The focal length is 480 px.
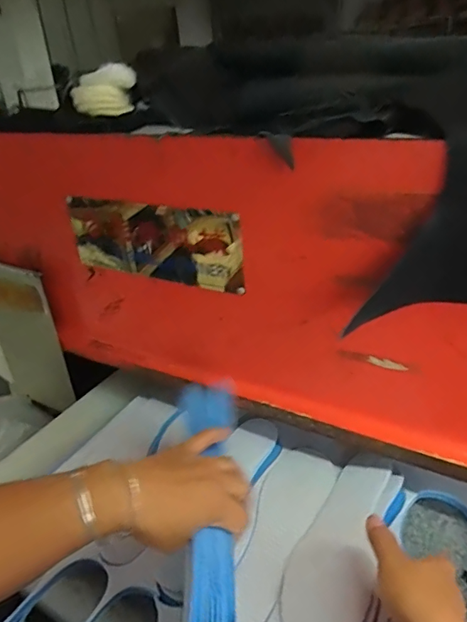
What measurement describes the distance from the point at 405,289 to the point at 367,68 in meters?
0.258

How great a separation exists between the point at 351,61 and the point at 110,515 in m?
0.516

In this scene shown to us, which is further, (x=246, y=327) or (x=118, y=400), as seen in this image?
(x=118, y=400)

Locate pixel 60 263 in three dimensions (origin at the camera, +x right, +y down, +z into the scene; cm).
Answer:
(-27.4, -7.6, 75.2)

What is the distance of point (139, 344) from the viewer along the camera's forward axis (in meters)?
0.708

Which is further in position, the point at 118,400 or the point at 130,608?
the point at 118,400

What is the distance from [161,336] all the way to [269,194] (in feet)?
0.926

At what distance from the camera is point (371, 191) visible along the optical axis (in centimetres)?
44.0

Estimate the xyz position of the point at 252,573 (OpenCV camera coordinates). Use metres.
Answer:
(0.020, 0.266, 0.492)

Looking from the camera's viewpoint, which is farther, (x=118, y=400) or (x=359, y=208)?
(x=118, y=400)

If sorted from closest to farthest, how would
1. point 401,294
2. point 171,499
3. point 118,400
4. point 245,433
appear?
1. point 171,499
2. point 401,294
3. point 245,433
4. point 118,400

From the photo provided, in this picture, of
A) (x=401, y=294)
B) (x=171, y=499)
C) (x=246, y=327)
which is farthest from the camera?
(x=246, y=327)

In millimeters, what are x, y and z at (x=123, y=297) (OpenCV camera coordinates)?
(-160, -21, 690)

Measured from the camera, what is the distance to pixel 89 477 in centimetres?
38.3

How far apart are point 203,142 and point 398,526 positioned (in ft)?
1.528

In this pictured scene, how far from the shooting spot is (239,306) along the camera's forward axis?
596mm

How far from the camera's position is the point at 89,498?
0.373 metres

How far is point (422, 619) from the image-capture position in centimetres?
33.4

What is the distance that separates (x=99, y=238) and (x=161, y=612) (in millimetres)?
460

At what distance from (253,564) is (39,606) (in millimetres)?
223

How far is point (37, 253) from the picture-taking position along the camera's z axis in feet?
2.480

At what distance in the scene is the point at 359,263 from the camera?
479mm

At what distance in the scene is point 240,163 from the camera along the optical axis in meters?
0.489
